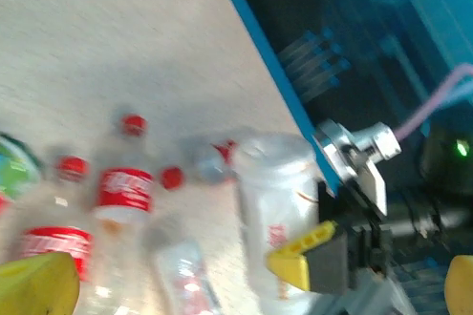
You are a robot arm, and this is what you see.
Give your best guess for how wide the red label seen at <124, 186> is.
0.054 metres
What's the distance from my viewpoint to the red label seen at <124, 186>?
0.406 metres
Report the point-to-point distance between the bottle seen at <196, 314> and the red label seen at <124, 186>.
0.165 metres
